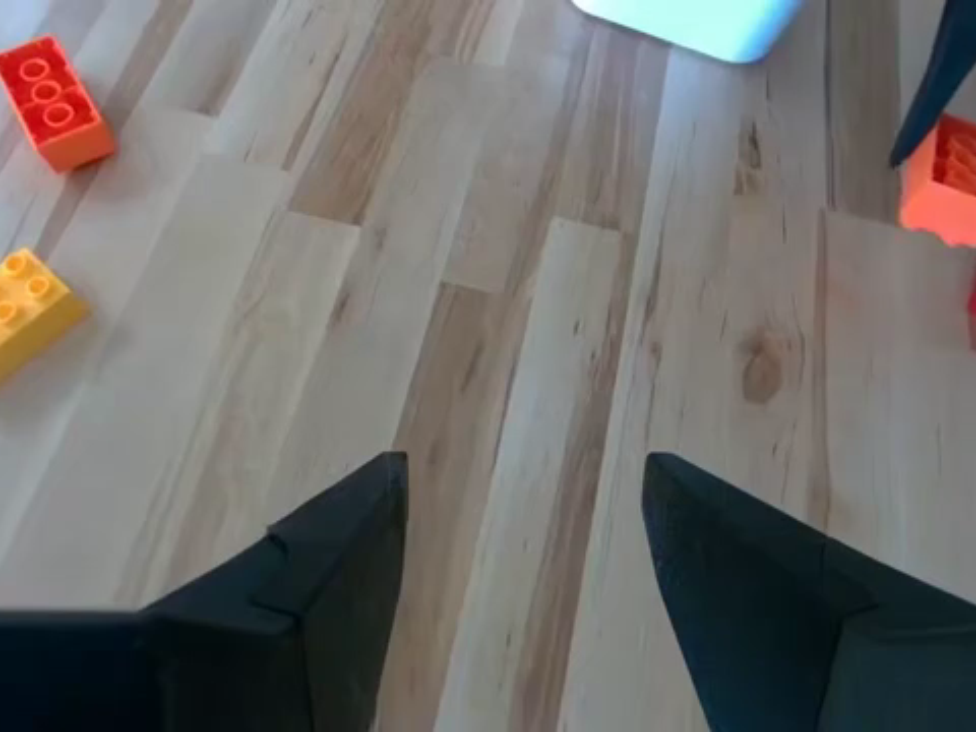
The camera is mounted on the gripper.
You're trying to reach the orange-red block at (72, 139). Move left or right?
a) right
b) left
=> b) left
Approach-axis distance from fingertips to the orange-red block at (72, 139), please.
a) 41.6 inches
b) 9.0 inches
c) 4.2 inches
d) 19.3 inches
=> b) 9.0 inches
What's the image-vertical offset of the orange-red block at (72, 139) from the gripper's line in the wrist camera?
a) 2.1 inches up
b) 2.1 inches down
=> a) 2.1 inches up
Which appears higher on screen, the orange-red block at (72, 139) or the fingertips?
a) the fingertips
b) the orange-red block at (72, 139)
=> b) the orange-red block at (72, 139)
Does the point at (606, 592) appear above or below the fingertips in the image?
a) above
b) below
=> b) below
